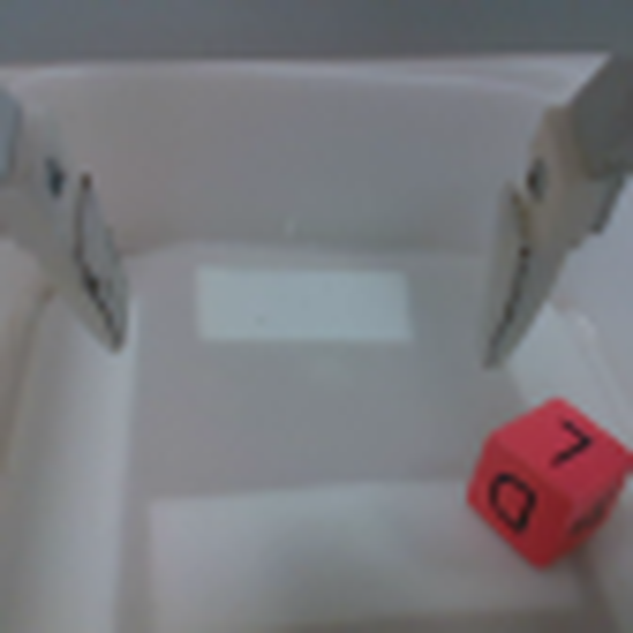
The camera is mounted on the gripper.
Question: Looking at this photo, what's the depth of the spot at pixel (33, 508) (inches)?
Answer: 10.5 in

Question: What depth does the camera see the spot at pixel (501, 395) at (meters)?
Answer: 0.331 m

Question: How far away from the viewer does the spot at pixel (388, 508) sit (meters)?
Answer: 0.279 m

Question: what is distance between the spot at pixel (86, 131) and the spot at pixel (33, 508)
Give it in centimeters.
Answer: 16.3 cm

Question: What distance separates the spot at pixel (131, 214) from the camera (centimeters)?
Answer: 37.6 cm

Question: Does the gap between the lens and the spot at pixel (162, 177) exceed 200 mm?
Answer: yes

